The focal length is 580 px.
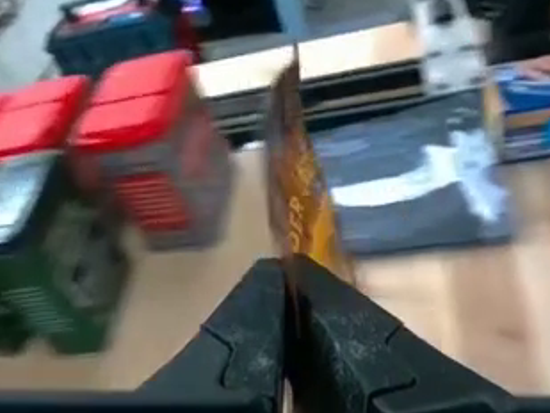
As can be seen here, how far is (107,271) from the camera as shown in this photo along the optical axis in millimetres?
277

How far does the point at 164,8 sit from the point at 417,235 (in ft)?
5.62

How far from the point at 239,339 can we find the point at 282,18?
2.19m

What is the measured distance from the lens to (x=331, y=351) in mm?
75

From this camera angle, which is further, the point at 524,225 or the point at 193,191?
the point at 524,225

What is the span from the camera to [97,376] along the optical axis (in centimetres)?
26.1

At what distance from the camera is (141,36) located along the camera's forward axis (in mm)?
1938

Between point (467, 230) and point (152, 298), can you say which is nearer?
point (152, 298)

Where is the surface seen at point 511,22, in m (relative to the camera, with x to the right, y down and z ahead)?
(0.191, -0.150, 0.475)

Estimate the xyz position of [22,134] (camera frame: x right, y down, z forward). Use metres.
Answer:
(-0.123, -0.035, 0.271)

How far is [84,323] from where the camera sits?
256mm

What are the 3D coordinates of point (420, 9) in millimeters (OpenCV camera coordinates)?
(157, -214, 629)

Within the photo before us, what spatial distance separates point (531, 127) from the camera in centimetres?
44.7

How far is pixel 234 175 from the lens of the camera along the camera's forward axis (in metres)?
0.32

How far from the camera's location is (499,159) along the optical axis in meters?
0.47

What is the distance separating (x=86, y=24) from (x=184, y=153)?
1.94 metres

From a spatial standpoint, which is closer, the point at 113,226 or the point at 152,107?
the point at 152,107

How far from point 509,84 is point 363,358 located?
0.43m

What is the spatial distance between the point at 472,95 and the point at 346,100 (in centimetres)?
12.3

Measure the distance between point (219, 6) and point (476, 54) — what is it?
1.96 m

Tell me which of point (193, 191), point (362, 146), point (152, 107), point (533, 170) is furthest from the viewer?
point (362, 146)

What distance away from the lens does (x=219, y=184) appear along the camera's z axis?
11.97 inches

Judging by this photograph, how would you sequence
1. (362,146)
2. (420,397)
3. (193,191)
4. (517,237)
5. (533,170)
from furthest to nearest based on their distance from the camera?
1. (362,146)
2. (533,170)
3. (517,237)
4. (193,191)
5. (420,397)
